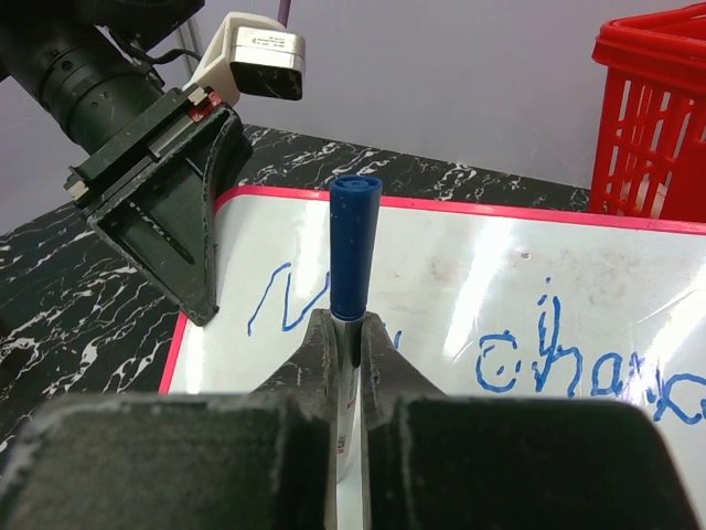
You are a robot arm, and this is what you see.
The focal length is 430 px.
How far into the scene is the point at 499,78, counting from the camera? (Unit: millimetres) About 578 millimetres.
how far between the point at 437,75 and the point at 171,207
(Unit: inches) About 19.6 inches.
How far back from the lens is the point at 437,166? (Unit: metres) About 0.676 metres.
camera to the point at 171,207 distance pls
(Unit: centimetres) About 24.3 centimetres.
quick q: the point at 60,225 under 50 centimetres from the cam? No.
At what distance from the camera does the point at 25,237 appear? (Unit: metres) About 0.588 metres.
